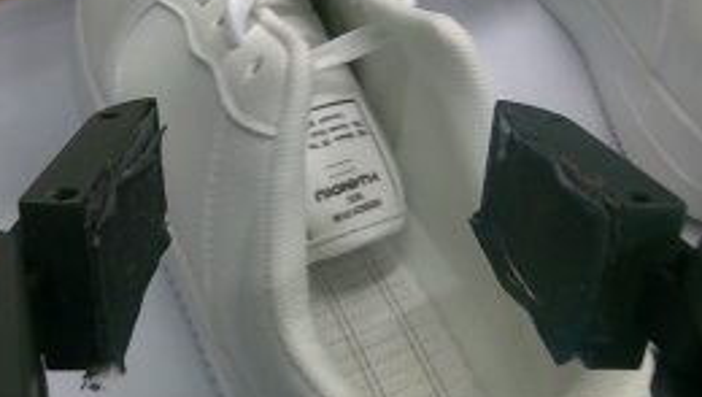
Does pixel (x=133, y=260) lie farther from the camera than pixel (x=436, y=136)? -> no
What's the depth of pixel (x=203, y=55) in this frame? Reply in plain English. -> Seen from the camera, pixel (x=203, y=55) lies at a depth of 15.4 cm.
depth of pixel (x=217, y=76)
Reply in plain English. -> Pixel (x=217, y=76) appears at a camera distance of 14.7 cm.
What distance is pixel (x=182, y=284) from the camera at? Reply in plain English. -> Pixel (x=182, y=284) is at a depth of 18.6 cm.
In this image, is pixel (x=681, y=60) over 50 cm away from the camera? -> no
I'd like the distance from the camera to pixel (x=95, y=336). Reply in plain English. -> From the lens, pixel (x=95, y=336) is about 7.8 cm away.
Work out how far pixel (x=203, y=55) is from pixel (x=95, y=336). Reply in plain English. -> Measured point to point, pixel (x=203, y=55) and pixel (x=95, y=336) are 9.6 cm apart.
